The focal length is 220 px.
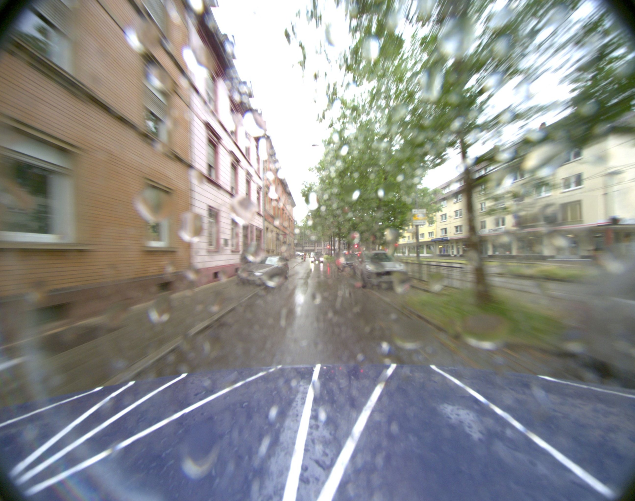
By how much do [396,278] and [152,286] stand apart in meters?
7.95

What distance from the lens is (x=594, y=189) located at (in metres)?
20.1

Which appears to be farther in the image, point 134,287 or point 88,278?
point 134,287

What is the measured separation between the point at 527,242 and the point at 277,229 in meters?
31.5

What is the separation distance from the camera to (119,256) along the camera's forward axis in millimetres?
5415

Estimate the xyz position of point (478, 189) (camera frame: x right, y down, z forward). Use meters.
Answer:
(3.27, -1.31, 4.57)

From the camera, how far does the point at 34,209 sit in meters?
4.39

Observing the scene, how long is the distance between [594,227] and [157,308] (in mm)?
32791

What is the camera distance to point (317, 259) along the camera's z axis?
114ft

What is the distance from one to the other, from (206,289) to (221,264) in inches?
88.2

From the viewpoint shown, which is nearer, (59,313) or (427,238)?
(59,313)

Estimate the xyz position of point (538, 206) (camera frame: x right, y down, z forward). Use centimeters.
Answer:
(2481, -522, 2521)

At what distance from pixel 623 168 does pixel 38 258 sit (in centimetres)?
3534

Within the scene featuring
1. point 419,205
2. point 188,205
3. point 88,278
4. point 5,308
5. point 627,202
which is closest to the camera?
point 5,308

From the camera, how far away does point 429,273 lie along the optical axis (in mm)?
8695

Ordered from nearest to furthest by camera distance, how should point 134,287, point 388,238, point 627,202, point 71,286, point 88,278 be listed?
point 71,286 → point 88,278 → point 134,287 → point 388,238 → point 627,202

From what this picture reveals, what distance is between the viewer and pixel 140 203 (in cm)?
611

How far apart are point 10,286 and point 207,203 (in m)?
6.95

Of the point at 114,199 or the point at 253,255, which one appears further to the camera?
the point at 253,255

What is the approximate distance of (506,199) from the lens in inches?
197

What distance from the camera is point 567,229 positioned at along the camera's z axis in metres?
22.3

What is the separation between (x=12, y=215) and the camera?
4072 millimetres

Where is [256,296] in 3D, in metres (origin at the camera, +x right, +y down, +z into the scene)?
(-2.44, 1.70, 8.70)
